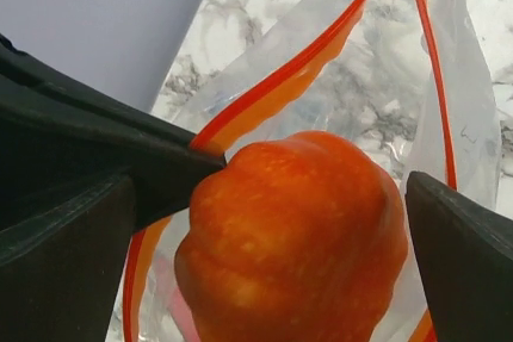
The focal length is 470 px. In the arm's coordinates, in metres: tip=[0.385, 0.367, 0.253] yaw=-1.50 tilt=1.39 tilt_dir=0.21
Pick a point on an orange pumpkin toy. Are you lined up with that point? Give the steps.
Orange pumpkin toy: at (291, 256)
Spot straight below the gripper: (269, 184)
Gap right in the picture: about 0.010 m
Gap up in the picture: about -0.025 m
Picture right, in the arm's axes = (cos(yaw), sin(yaw)) = (cos(-1.50), sin(-1.50)) = (0.071, -0.997)
Picture up, in the arm's axes = (-sin(yaw), cos(yaw)) = (0.997, 0.071)
Move = gap right * picture right + gap up * picture up = 0.010 * (0.071, -0.997) + (-0.025) * (0.997, 0.071) = (-0.024, -0.012) m
Target = tip + move = (0.385, 0.367) + (-0.024, -0.012) = (0.361, 0.355) m
Length of the move = sqrt((-0.024)^2 + (-0.012)^2) = 0.027 m
Lined up (within 0.02 m)? 0.027 >= 0.02, so no
